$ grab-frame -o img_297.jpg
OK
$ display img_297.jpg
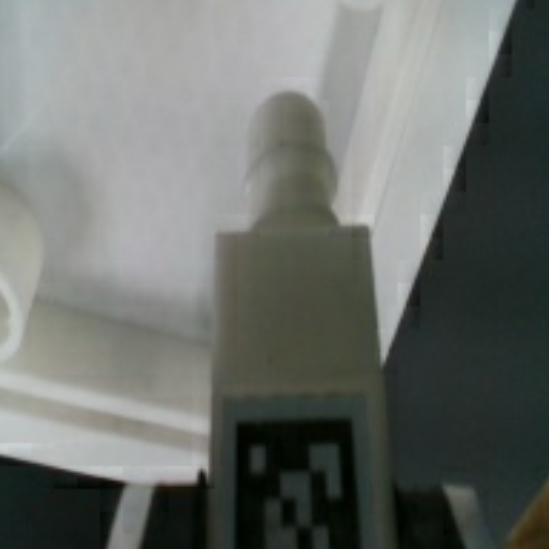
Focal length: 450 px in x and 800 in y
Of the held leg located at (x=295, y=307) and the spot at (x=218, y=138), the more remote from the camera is the spot at (x=218, y=138).
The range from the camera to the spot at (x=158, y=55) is 0.16 metres.
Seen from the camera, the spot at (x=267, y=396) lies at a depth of 0.08 metres.
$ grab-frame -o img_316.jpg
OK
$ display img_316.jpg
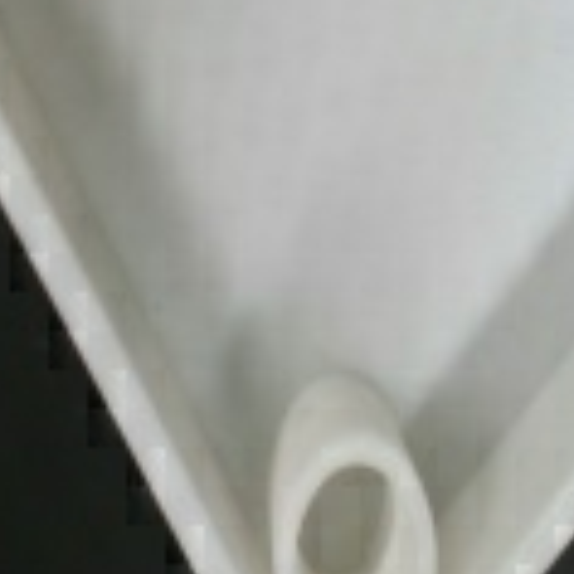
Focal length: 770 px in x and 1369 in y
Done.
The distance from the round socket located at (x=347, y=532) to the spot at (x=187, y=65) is 0.07 metres.
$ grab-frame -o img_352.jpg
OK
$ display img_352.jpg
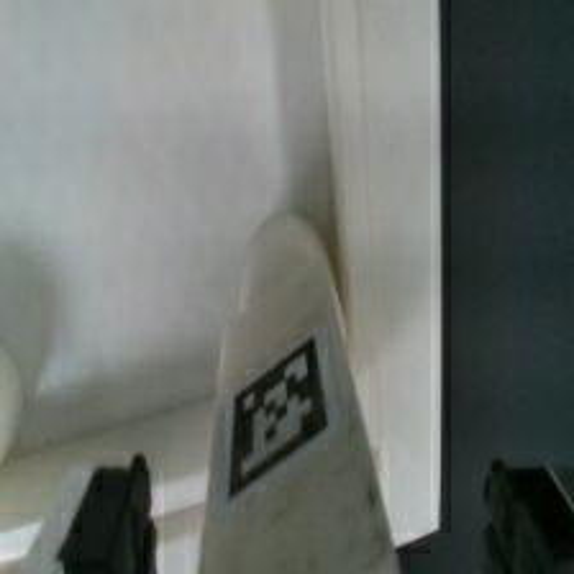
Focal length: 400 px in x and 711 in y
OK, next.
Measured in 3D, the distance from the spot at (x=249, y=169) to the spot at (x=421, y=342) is 0.06 metres.
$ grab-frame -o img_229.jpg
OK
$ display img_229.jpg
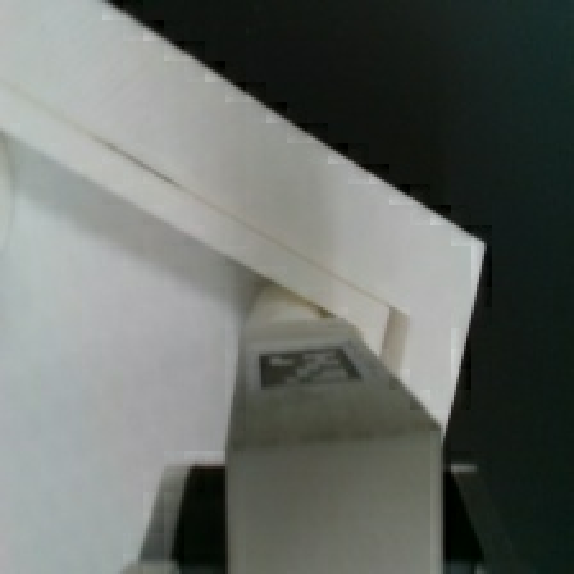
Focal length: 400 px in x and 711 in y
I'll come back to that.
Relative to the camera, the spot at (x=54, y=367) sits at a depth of 0.15 metres.
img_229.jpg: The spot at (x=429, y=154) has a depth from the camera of 0.15 metres.
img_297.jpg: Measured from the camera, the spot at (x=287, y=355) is 0.08 metres away.
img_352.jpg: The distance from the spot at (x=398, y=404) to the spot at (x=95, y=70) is 0.11 metres.
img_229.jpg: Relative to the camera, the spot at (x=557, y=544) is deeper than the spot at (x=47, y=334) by 0.04 metres.
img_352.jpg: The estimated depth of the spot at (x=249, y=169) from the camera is 0.13 metres.
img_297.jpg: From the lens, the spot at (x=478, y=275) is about 0.21 metres away.
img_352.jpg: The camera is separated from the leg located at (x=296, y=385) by 0.08 metres.
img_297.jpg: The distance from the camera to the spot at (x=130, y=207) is 0.19 metres.
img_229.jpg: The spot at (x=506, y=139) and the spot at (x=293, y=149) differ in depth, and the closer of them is the spot at (x=293, y=149).
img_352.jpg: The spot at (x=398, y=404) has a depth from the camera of 0.13 metres.
